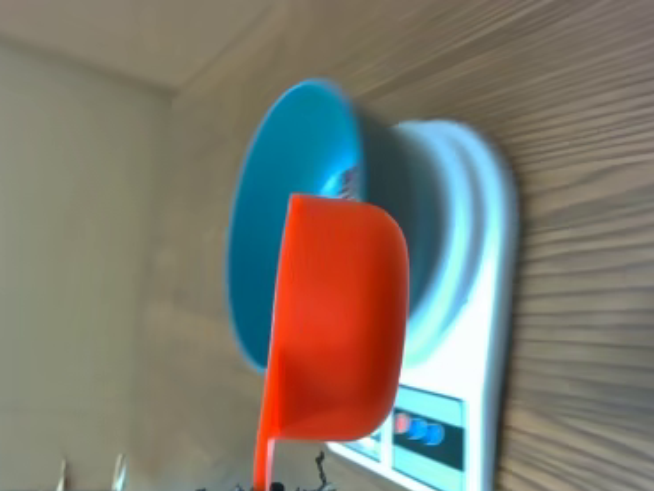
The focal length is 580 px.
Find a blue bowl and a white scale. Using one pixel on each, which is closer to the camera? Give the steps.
Blue bowl: at (323, 149), depth: about 37.8 cm
White scale: at (429, 449), depth: about 32.6 cm
Compare the depths: 32.6 < 37.8
Closer: white scale
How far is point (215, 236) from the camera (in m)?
0.747
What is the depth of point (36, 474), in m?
1.060
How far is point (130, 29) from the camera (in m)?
0.791
